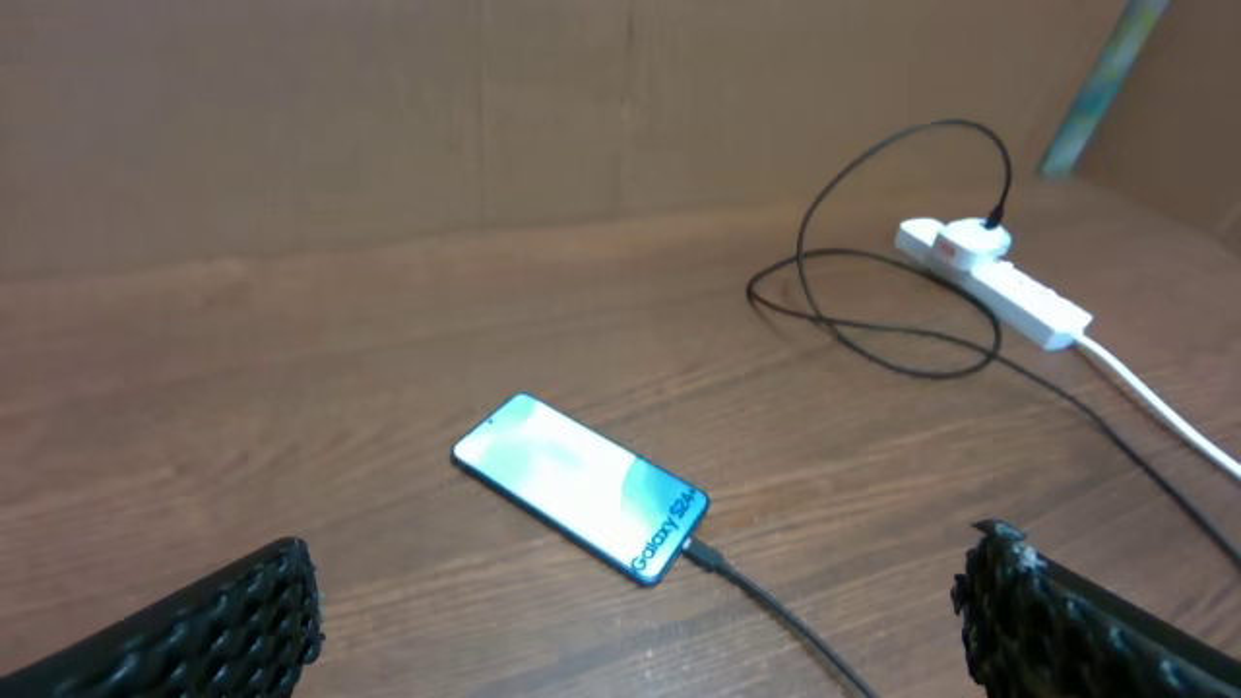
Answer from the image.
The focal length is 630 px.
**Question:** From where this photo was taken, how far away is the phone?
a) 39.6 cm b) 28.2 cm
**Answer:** a)

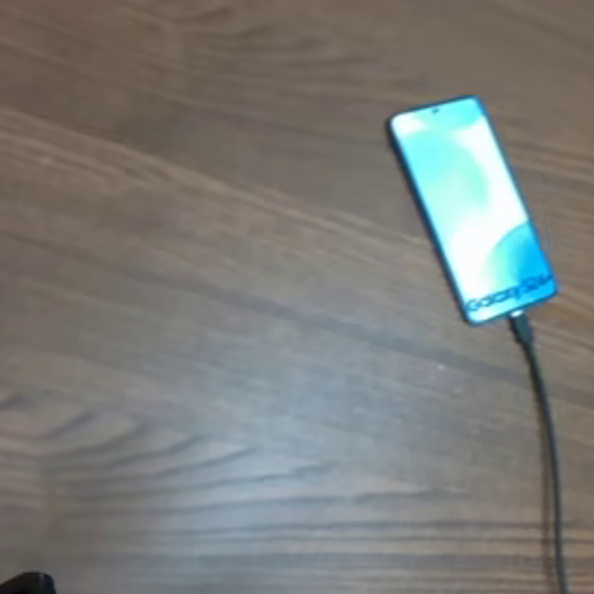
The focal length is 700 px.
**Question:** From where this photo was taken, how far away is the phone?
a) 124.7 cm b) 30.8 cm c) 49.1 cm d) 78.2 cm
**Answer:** c)

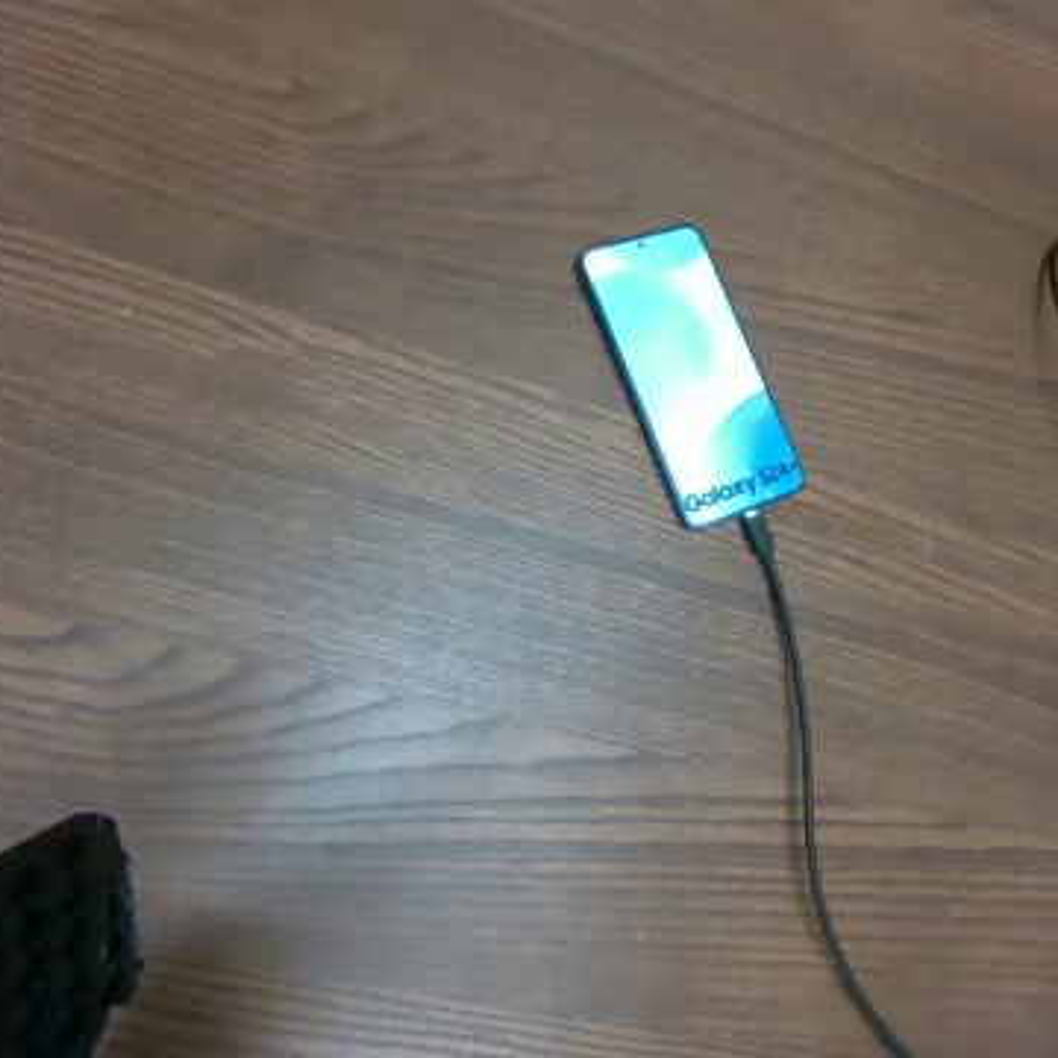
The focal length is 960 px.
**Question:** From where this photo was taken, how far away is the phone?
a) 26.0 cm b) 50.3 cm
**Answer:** b)

